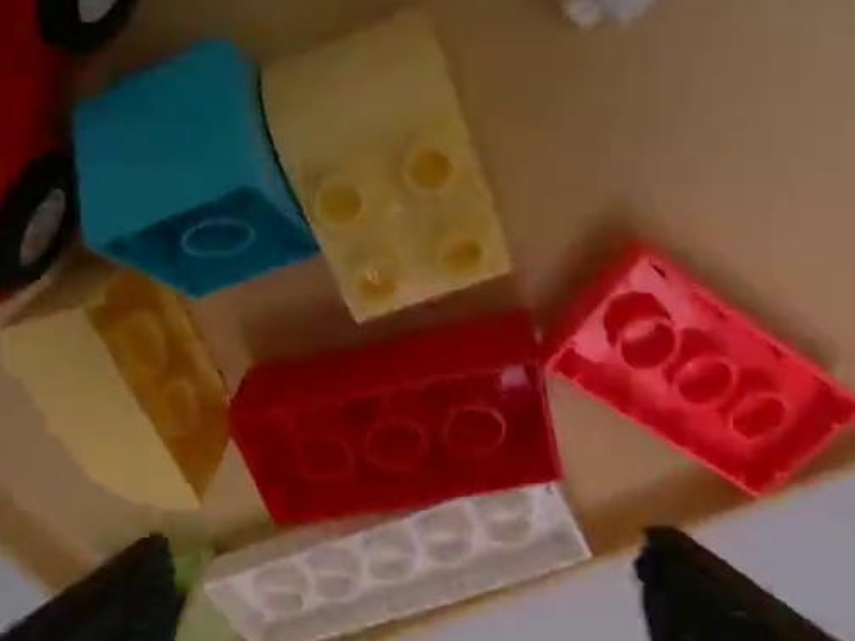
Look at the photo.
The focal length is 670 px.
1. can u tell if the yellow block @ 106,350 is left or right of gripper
Hmm, left.
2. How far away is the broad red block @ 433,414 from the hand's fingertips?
About 4.3 cm from the broad red block @ 433,414.
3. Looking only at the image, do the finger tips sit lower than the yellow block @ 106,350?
Yes.
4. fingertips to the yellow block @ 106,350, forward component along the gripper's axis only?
The yellow block @ 106,350 is 3.5 cm ahead.
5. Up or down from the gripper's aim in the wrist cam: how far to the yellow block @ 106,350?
1.7 cm up relative to the gripper axis.
